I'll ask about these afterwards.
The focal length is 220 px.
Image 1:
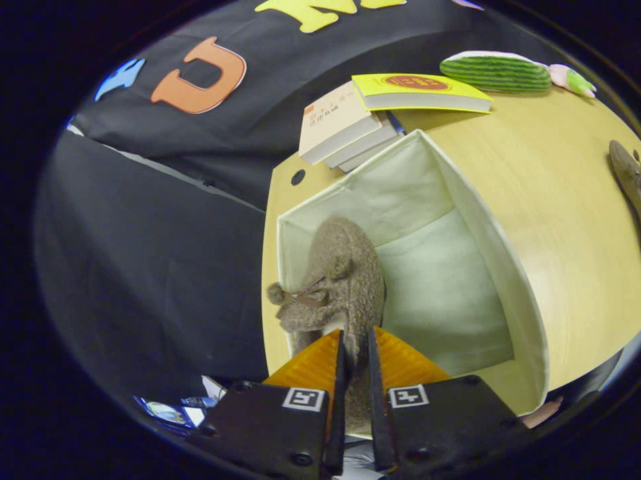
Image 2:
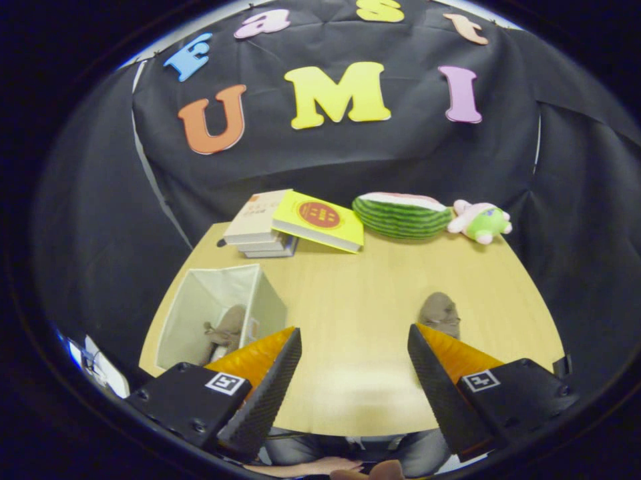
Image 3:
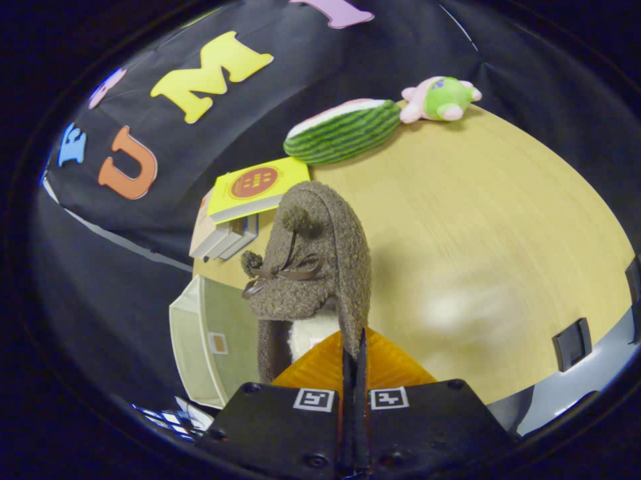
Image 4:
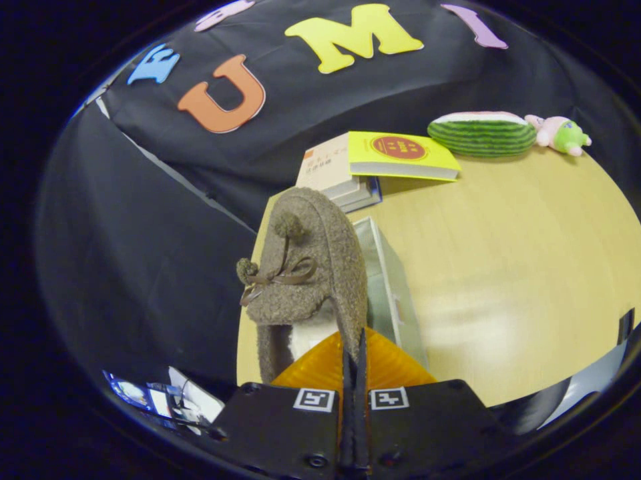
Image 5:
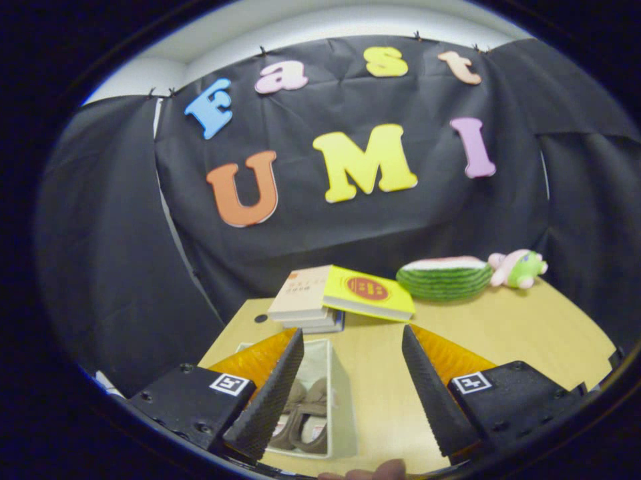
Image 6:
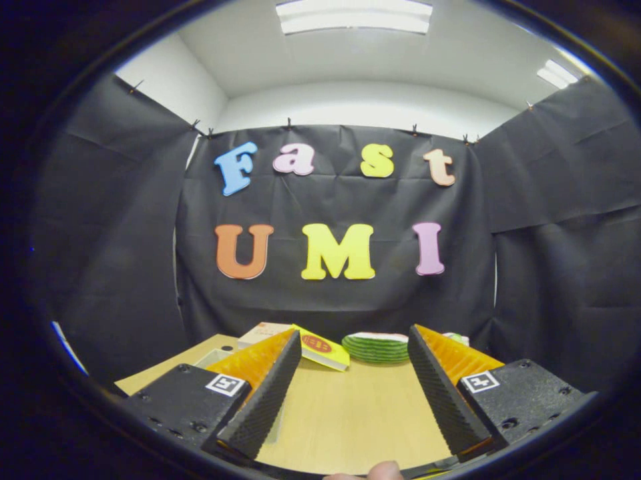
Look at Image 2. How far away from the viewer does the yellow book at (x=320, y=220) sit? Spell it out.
Sixty-two centimetres
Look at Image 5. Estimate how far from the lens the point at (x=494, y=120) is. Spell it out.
Fifty-three centimetres
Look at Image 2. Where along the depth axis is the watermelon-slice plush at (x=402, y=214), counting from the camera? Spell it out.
Fifty-six centimetres
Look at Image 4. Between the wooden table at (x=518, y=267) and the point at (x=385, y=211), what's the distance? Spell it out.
Thirty-four centimetres
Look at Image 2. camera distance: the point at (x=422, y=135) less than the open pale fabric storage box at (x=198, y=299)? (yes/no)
No
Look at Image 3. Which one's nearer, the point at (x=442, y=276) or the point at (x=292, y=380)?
The point at (x=292, y=380)
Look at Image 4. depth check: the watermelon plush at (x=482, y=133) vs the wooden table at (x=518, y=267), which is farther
The watermelon plush
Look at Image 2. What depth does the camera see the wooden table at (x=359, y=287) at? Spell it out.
Fifty-one centimetres
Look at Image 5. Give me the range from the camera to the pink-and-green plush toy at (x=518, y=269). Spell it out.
Forty-three centimetres
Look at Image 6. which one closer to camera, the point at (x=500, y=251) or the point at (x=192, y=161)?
The point at (x=500, y=251)
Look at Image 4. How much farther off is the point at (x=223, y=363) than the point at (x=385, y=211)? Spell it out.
Twenty-two centimetres
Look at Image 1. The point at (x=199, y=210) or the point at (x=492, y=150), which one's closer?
The point at (x=492, y=150)
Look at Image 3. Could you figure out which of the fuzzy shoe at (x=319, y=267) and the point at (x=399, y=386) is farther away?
The fuzzy shoe at (x=319, y=267)
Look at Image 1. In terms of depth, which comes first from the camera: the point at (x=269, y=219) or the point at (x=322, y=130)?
The point at (x=322, y=130)
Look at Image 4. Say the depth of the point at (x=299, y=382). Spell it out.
Eight centimetres
